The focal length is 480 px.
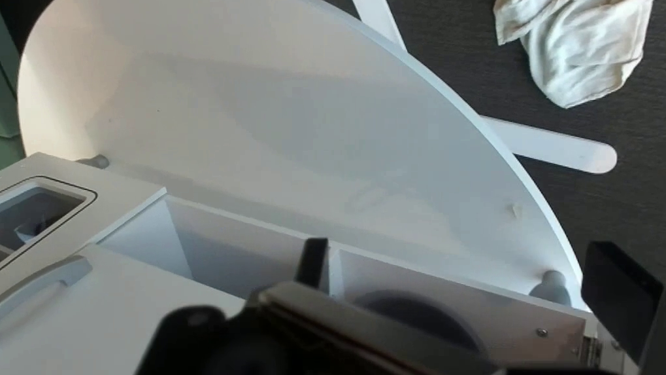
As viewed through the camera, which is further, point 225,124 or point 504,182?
point 225,124

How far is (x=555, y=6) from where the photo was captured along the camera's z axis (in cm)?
98.3

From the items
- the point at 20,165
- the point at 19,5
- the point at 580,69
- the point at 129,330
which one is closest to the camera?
the point at 129,330

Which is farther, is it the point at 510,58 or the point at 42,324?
the point at 510,58

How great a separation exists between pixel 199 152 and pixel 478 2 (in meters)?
0.778

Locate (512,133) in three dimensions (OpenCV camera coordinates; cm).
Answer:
(46.1, -13.9, 120.1)

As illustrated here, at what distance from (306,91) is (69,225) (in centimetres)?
31.3

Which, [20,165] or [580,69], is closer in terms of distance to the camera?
[20,165]

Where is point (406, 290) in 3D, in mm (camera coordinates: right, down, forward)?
(74, 105, 480)

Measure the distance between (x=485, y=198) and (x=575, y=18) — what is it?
72.7 centimetres

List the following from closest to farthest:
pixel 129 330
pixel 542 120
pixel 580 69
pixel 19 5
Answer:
pixel 129 330, pixel 580 69, pixel 542 120, pixel 19 5

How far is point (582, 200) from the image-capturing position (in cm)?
121.7

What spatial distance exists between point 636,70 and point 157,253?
3.305 feet

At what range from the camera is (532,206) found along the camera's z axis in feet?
1.450

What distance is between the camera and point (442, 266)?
531 mm

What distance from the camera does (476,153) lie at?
44.0cm

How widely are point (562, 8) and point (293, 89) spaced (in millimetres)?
763

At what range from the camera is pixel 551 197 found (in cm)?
125.8

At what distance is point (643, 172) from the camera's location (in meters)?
1.097

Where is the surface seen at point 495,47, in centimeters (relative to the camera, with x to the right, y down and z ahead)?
(38.9, -33.4, 112.2)

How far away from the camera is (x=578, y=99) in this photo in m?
1.076

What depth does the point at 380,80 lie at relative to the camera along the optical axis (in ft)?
1.465

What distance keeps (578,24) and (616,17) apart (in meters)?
0.072
